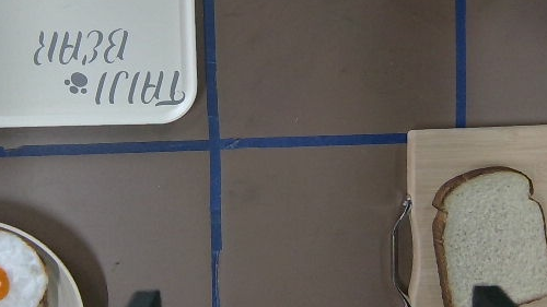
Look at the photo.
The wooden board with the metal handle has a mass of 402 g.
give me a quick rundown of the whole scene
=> Brown tabletop marked off with blue tape lines, seen from above. There's a white tray with upside-down lettering at top left, a fried egg in a white dish at bottom left, and a slice of bread on a wooden board at right. Two dark gripper tips show at the bottom edge.
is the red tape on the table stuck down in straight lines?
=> The lines are straight, but the tape is blue, not red.
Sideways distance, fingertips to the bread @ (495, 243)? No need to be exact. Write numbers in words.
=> one hundred ninety-seven millimetres to the right
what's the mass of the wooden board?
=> 402 g
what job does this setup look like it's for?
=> Looks like making an egg sandwich
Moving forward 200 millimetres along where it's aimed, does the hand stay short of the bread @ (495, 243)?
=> yes
